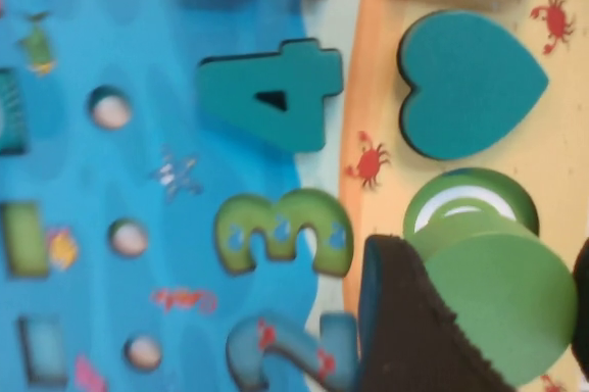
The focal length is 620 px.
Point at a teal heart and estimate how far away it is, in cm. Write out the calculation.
Location: (477, 81)
Edges: (405, 34), (506, 135)
Apparent size = √((506 − 405)² + (135 − 34)²) = 143 px
True size ≈ 3.5 cm
Depth = focal length × true size / apparent size = 620 × 3.5 / 143 = 15.2 cm
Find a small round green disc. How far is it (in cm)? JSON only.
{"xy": [508, 287], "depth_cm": 11.7}
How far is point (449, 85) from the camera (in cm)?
15.6
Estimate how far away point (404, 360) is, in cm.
7.0
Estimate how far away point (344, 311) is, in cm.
18.3
